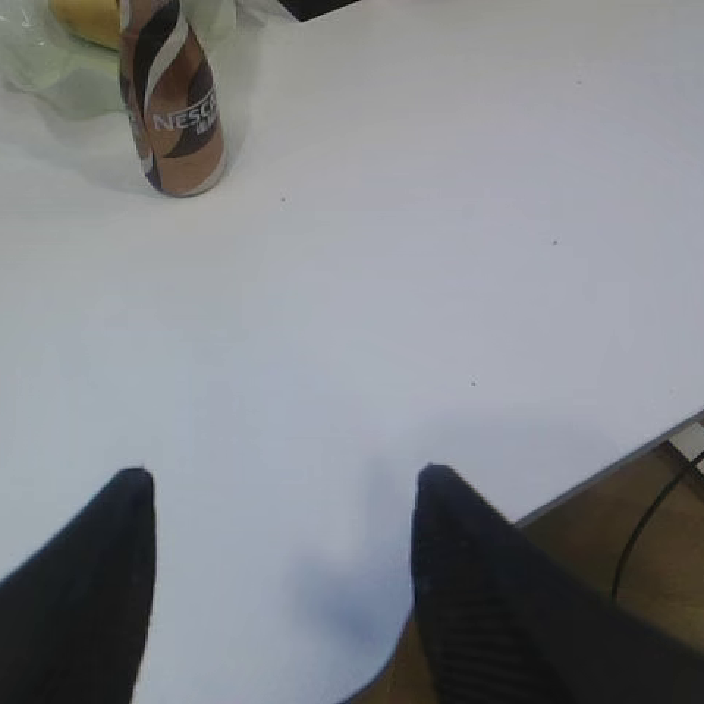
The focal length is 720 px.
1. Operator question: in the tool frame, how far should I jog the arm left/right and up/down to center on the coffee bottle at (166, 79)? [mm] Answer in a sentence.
The gripper should go 64 mm to the left and 57 mm up.
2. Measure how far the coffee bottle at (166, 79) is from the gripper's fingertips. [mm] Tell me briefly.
Something like 349 mm.
